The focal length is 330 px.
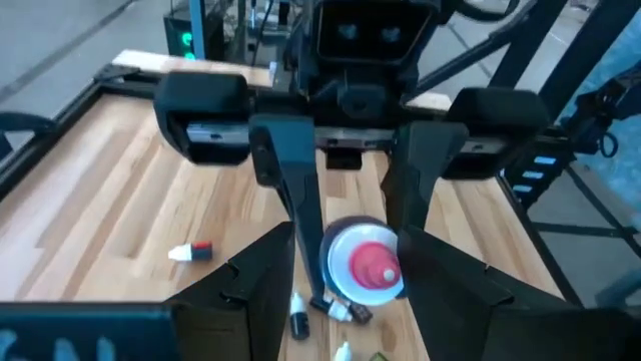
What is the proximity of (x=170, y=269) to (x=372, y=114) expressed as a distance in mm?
318

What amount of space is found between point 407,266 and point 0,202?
0.53 meters

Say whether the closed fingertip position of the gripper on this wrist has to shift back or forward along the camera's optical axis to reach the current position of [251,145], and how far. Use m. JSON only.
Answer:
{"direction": "forward", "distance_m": 0.047}

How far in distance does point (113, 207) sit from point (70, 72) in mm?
2456

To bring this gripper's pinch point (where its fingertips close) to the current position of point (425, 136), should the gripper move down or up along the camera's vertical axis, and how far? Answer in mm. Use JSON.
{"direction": "up", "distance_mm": 41}

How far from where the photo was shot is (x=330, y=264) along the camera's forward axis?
116 mm

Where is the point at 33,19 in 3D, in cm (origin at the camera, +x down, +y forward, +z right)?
(-136.1, 267.3, -240.8)

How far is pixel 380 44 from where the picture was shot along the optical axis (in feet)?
0.49

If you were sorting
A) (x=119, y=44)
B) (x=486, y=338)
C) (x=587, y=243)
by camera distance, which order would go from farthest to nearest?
(x=119, y=44), (x=587, y=243), (x=486, y=338)

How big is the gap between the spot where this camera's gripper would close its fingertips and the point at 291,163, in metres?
0.05

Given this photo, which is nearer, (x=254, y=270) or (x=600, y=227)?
(x=254, y=270)

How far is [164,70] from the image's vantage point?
665mm

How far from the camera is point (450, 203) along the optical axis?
53.7 centimetres

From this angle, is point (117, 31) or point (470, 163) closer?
point (470, 163)

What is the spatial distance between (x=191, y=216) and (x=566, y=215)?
2095mm

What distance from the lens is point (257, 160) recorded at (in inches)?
6.57

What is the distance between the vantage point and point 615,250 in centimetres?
168.4

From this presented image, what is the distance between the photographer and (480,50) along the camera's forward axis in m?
0.58

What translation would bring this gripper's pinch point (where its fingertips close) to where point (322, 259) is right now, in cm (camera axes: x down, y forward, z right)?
(1.1, 2.0, -1.1)

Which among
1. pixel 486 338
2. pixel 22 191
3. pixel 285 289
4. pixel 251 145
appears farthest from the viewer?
pixel 22 191

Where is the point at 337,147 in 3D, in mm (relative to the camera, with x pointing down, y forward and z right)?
(-21, 193, 8)

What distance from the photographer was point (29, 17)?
2694 mm

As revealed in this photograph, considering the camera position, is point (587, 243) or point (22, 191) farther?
point (587, 243)

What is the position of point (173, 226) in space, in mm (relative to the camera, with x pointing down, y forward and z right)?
(55, 419, -194)

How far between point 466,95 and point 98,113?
61.3 cm

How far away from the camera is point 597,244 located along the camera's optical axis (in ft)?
5.57

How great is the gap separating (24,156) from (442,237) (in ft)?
1.96
